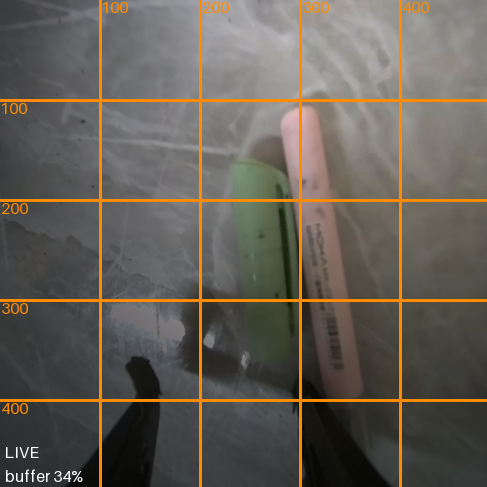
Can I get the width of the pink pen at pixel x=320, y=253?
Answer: 1.1 cm.
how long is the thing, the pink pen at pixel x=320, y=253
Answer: 8.2 cm.
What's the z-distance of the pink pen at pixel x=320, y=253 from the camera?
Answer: 7.7 cm.
